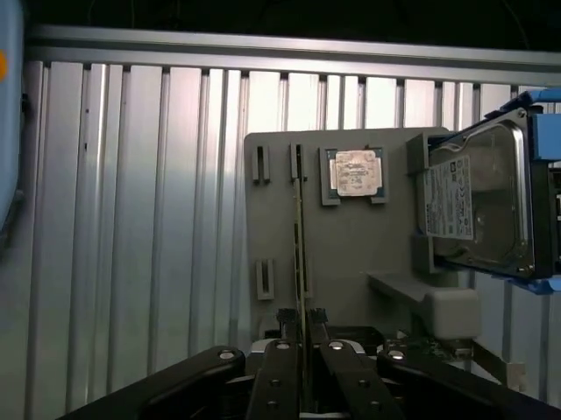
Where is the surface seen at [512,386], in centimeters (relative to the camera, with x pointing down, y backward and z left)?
(11.0, -21.7, -14.8)

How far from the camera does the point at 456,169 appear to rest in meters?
0.26

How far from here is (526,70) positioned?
13.99 inches

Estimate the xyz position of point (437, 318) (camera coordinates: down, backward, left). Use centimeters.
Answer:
(6.2, -20.1, -9.3)

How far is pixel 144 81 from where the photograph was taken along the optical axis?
1.132ft

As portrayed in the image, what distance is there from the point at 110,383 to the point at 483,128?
1.280ft

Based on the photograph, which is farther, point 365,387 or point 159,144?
point 159,144

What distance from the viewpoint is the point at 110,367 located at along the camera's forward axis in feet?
1.09

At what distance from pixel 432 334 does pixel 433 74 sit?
27.0cm

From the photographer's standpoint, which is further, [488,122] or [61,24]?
[61,24]

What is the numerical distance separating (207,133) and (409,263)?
0.782 ft

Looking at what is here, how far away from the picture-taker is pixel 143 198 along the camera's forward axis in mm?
340

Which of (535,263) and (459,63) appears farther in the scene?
(459,63)

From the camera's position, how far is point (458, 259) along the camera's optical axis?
27.0 centimetres

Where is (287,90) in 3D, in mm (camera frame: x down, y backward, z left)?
(-126, -350, -8)

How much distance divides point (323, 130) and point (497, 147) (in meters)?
0.16

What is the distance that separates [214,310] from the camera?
337 mm

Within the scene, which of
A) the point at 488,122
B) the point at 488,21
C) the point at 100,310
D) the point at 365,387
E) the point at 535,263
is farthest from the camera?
the point at 488,21

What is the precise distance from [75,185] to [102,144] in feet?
0.16

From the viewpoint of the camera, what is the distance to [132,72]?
1.132 feet

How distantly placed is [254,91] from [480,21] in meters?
1.22

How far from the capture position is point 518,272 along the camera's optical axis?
0.20 m

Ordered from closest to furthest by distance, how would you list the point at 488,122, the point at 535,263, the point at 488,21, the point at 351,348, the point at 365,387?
the point at 365,387 → the point at 351,348 → the point at 535,263 → the point at 488,122 → the point at 488,21
